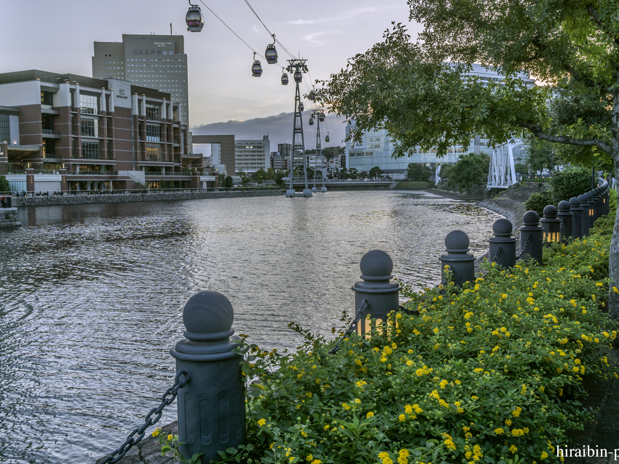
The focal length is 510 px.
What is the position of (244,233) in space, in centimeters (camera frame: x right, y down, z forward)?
(-329, 8, 2620)

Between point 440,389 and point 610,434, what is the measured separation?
152cm

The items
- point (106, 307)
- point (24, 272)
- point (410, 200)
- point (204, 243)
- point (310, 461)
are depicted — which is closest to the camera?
point (310, 461)

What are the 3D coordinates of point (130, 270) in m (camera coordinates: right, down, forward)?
(-5.33, 1.16, 15.32)

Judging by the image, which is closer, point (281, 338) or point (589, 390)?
point (589, 390)

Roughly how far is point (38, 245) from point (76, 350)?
54.2ft

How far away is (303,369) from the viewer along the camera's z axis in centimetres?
366

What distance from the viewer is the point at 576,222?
13.1 m

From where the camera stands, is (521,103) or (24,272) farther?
(24,272)

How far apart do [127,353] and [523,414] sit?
20.0ft

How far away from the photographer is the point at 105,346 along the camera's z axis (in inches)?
319

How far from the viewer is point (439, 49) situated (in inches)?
303

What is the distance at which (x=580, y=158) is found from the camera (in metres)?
13.8

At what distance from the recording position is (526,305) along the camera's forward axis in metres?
5.20

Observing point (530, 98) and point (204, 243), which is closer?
point (530, 98)

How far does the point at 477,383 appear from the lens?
11.1ft

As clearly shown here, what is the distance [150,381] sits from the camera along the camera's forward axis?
667cm

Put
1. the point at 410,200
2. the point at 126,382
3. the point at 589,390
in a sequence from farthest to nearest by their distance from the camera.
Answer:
the point at 410,200 > the point at 126,382 > the point at 589,390

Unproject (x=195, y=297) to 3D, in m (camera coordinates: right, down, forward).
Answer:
(-0.68, 0.39, 3.08)

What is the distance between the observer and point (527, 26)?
7039 millimetres

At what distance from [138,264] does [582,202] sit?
44.4ft

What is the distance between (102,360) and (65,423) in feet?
6.42

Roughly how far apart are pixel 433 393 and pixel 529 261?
5.68 m
